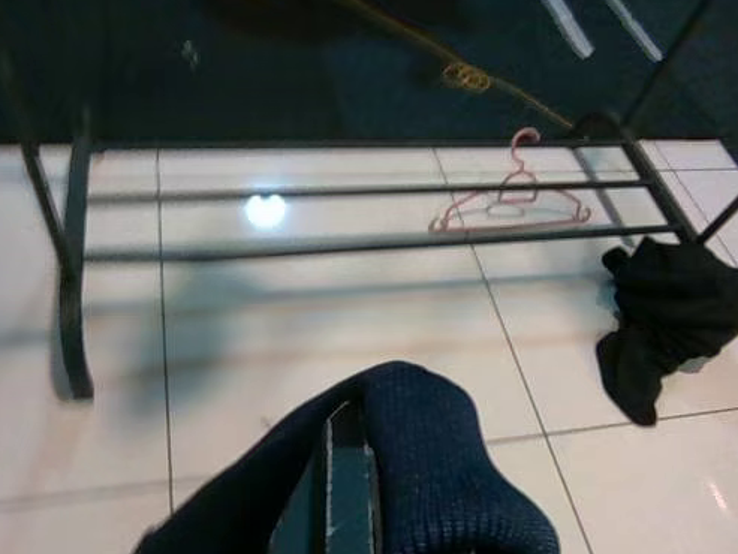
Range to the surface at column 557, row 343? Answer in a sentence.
I'd estimate 976mm.

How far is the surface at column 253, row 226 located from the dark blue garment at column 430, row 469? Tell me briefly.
Straight line: 930mm.

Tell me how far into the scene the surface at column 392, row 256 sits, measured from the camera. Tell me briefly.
Maybe 1007mm.

